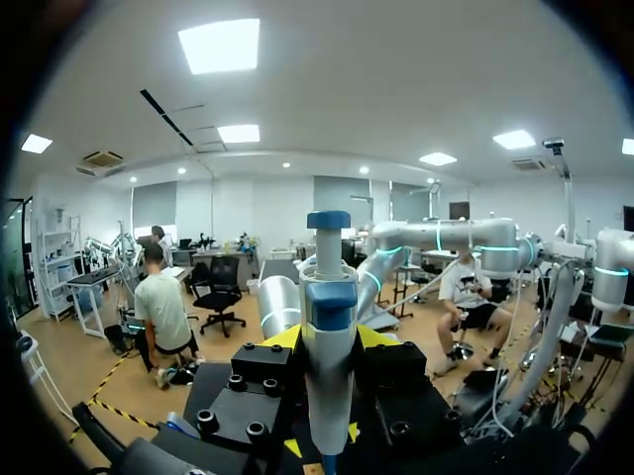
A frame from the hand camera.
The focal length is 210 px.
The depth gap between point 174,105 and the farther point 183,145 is 1.12 m.
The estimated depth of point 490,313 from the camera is 1.46 m.
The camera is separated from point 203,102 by 1.56 m.
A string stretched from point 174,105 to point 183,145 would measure 1.32 m.
